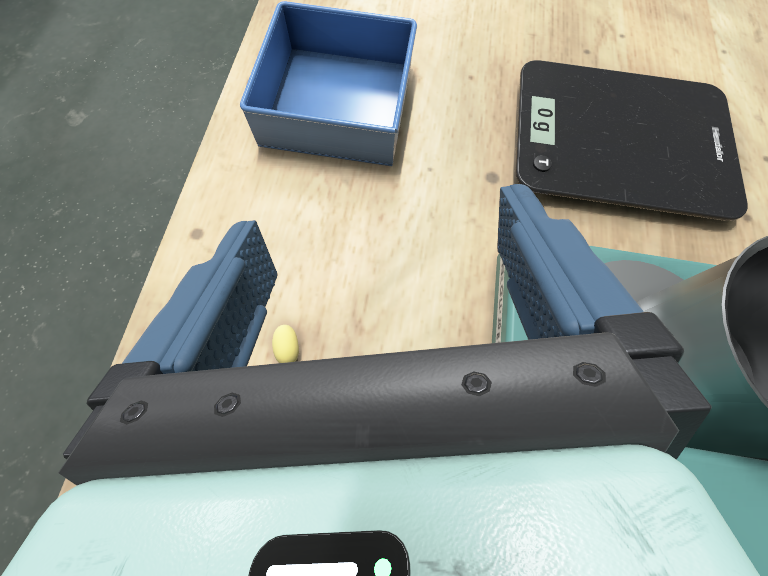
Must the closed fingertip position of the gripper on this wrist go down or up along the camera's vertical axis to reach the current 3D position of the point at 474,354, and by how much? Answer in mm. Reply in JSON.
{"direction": "down", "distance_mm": 34}

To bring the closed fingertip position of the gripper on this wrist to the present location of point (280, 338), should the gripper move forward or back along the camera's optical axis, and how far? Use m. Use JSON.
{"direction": "forward", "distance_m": 0.144}

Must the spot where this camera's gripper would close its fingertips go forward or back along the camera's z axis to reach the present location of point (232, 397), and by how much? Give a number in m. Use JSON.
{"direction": "back", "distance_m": 0.086}

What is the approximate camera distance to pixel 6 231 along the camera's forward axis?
4.350 feet

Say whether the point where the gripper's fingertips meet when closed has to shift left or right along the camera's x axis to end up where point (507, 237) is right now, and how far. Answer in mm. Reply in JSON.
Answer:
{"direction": "right", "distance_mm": 47}

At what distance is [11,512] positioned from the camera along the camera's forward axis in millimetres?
1039

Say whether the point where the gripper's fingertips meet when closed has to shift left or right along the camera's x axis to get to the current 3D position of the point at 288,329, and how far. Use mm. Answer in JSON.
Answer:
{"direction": "left", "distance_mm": 76}

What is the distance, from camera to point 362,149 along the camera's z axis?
35.9cm

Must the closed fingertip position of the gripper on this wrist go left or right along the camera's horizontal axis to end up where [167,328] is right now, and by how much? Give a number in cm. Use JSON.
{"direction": "left", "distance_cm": 5.6}

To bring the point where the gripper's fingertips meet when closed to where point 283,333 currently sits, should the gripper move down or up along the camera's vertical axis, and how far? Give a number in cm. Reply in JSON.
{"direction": "down", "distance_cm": 5.9}

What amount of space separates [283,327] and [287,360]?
2.7 centimetres

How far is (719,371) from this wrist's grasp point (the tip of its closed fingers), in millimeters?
175

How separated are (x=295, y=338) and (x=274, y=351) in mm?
19

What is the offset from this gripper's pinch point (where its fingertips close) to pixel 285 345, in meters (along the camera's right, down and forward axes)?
(-0.076, 0.068, 0.142)

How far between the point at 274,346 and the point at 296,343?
0.017 metres

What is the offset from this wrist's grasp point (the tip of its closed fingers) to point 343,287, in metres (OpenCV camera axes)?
(-0.034, 0.022, 0.180)

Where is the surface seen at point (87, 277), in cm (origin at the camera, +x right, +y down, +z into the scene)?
(-102.0, -3.6, 127.5)

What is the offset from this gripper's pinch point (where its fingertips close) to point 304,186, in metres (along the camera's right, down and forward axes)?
(-0.077, -0.078, 0.215)

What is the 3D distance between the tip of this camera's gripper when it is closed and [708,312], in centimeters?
16.9

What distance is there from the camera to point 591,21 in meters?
0.455
